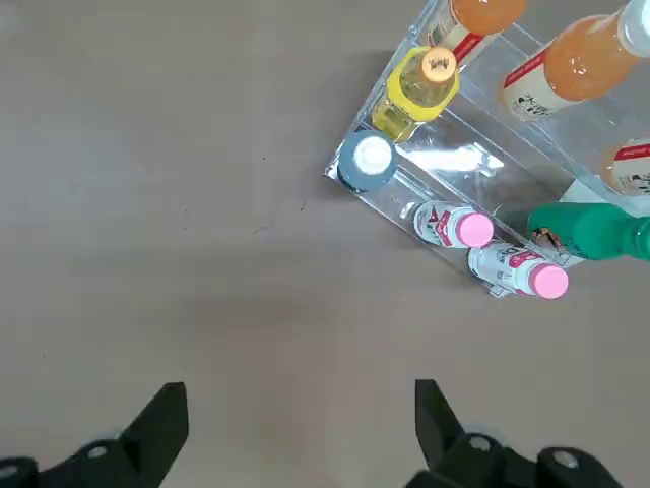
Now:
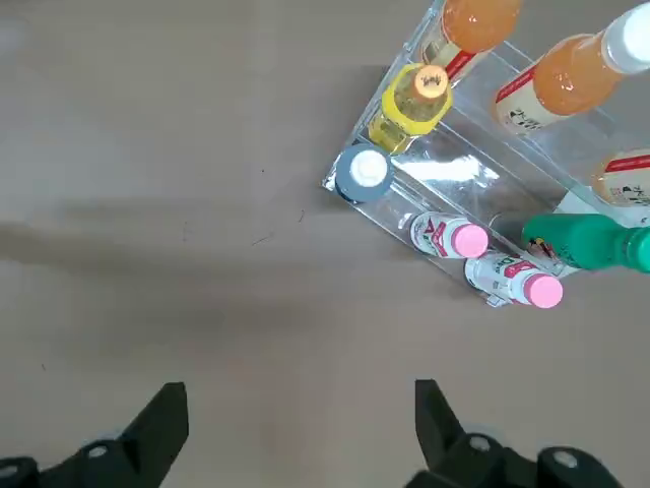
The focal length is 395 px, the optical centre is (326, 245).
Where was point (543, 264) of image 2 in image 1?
[548, 254]
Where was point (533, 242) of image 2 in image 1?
[539, 232]
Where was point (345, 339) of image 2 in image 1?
[347, 328]
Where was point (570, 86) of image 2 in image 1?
[582, 70]
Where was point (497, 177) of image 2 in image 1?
[502, 165]
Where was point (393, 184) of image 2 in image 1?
[396, 173]
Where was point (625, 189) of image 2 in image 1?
[634, 178]
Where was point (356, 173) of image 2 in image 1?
[360, 160]
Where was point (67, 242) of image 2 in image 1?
[67, 230]
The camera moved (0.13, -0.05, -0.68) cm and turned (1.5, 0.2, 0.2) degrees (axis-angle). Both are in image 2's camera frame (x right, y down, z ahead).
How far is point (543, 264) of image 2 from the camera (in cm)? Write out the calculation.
Same point in image 1: (548, 254)
Lens distortion: small
Without the rotation = (548, 254) rotated by (-1.5, -0.2, -0.2) degrees = (546, 264)
Disparity in x = 546 - 543 = 3 px, too small to triangulate
Depth ≈ 52.6 cm
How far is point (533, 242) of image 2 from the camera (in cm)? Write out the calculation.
Same point in image 1: (539, 232)
Lens distortion: small
Without the rotation = (539, 232) rotated by (-1.5, -0.2, -0.2) degrees = (537, 242)
Disparity in x = 537 - 533 = 4 px, too small to triangulate
Depth ≈ 52.5 cm
